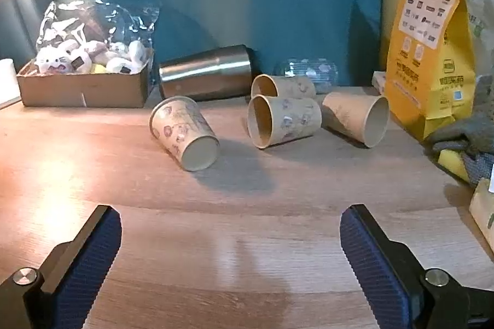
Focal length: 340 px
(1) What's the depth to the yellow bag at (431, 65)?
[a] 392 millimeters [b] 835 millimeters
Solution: [a]
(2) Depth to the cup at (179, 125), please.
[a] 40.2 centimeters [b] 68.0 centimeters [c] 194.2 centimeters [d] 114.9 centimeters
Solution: [a]
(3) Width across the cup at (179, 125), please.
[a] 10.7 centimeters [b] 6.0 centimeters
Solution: [b]
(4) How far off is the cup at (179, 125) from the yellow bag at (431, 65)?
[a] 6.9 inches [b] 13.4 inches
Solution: [b]
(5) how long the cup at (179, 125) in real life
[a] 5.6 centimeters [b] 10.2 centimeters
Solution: [b]
